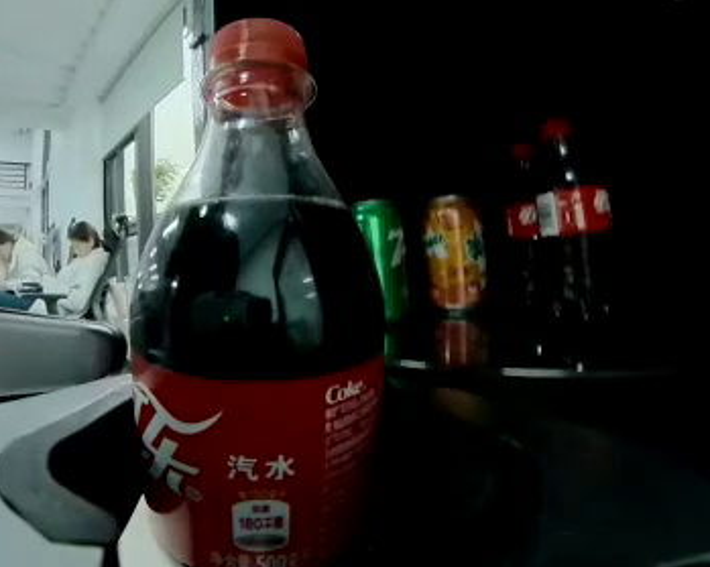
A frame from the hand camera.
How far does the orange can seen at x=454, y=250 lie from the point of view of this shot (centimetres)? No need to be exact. around 30 cm
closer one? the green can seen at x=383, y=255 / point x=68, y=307 the green can seen at x=383, y=255
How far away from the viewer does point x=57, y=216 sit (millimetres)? around 2456 mm
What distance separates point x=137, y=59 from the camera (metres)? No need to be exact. around 1.59 m
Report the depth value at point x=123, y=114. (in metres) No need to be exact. around 1.79 m
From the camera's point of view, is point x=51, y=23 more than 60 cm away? yes
